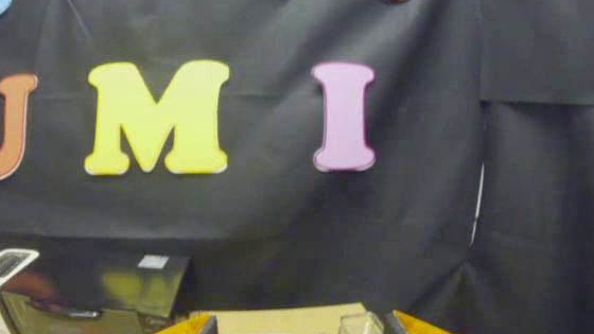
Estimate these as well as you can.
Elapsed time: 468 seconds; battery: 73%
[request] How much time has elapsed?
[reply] 468 seconds
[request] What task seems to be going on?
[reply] No clear task visible
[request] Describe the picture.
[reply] Colourful letters hang on a black cloth backdrop, with a glossy dark object, a tan surface and the orange tips of a gripper along the bottom edge.
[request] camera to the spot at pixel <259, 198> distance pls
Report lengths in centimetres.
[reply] ~81.2 centimeters
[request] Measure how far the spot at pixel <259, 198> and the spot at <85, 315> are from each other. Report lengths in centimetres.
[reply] ~50.7 centimeters
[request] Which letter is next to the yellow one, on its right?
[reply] I
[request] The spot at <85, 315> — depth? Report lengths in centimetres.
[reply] ~39.2 centimeters
